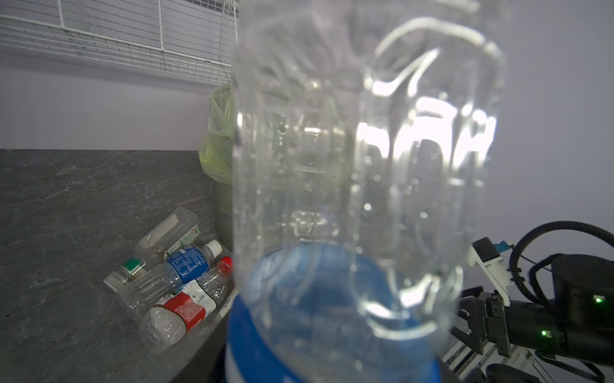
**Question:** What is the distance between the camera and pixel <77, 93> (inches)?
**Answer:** ~18.2 in

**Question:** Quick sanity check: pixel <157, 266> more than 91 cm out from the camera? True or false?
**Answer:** False

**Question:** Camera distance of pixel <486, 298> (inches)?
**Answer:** ~12.5 in

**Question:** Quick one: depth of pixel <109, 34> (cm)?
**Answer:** ~42.5 cm

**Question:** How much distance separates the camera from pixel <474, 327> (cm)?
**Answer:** ~30.6 cm

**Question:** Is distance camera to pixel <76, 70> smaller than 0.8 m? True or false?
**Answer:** True

